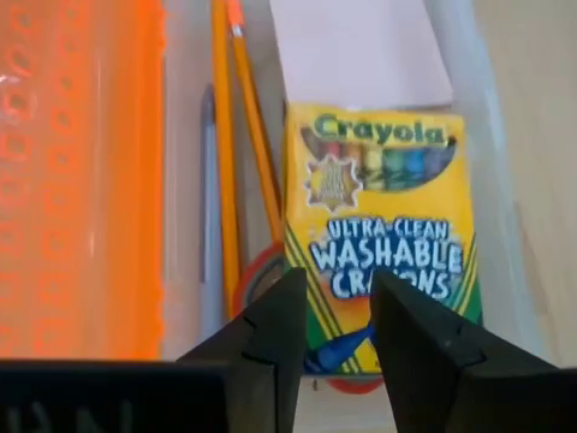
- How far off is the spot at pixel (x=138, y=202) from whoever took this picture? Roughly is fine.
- Looks like 0.19 metres.
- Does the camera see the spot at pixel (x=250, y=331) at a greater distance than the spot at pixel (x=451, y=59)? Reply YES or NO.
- NO
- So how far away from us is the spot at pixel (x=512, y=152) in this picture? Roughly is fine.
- About 0.18 metres.
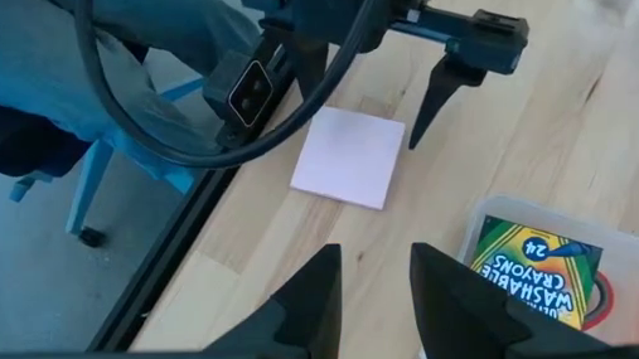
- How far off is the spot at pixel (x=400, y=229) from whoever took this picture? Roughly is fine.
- Looks like 0.31 metres.
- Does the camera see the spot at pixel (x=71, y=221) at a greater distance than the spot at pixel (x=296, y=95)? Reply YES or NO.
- YES
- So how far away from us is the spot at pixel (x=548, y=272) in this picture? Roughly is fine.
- About 0.23 metres.
